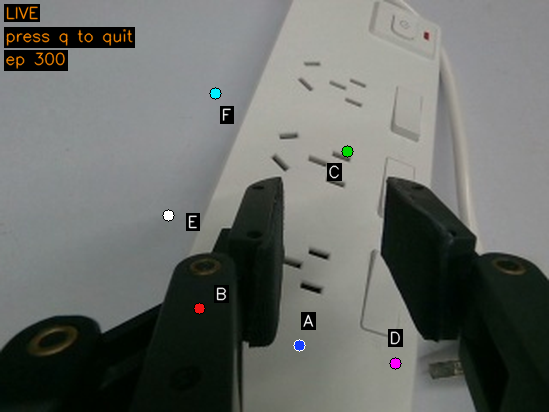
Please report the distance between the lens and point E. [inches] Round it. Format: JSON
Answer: {"result_in": 6}
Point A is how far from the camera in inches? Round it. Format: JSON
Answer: {"result_in": 5}
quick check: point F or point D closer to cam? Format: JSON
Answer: {"result": "point D"}
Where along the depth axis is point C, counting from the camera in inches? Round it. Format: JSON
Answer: {"result_in": 6}
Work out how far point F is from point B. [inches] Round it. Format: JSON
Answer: {"result_in": 6}
